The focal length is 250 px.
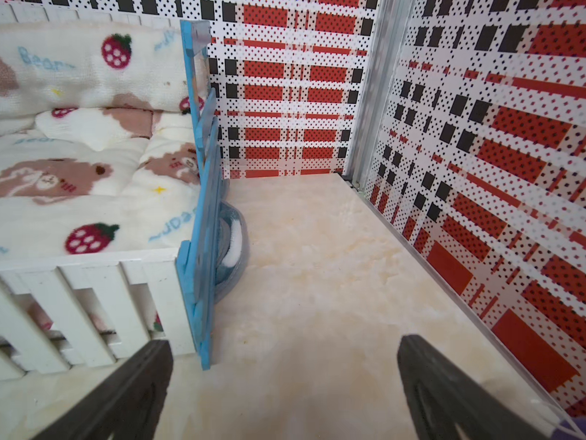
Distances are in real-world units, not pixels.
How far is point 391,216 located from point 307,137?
0.217 metres

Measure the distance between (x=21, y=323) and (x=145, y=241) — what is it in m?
0.083

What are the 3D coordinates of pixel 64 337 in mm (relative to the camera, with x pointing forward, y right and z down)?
(173, -168, 80)

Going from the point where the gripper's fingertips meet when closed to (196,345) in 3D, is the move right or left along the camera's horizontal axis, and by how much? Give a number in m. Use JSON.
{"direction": "left", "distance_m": 0.072}

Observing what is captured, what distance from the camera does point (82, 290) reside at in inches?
5.89

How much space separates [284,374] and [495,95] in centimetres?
35.7

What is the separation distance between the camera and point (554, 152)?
248mm

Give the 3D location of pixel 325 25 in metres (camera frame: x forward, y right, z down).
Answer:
(0.402, 0.051, -0.297)

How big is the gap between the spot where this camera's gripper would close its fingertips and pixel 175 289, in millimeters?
98

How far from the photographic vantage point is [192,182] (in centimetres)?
25.0

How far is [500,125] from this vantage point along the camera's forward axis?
291 millimetres

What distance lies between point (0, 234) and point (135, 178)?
10.1 cm

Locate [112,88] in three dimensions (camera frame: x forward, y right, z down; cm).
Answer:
(27.1, -20.8, -14.1)

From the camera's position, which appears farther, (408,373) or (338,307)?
(338,307)

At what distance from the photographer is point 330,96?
0.464 m

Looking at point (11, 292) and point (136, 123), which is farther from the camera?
point (136, 123)

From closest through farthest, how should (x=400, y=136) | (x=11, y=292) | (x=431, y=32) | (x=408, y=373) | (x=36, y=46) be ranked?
1. (x=408, y=373)
2. (x=11, y=292)
3. (x=36, y=46)
4. (x=431, y=32)
5. (x=400, y=136)

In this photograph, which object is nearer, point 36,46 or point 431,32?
point 36,46

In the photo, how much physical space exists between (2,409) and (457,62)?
54.9 cm

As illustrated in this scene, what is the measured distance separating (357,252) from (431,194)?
0.159m

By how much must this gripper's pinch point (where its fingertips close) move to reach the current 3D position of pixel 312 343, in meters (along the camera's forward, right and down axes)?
(0.129, 0.021, 0.055)

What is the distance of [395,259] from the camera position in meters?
0.328

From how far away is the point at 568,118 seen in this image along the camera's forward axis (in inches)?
9.30

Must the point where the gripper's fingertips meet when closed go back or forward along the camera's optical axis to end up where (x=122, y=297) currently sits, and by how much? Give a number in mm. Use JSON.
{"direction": "forward", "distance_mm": 59}

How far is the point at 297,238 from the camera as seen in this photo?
0.340 m

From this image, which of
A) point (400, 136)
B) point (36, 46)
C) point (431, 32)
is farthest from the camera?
point (400, 136)

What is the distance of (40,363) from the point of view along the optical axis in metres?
0.173
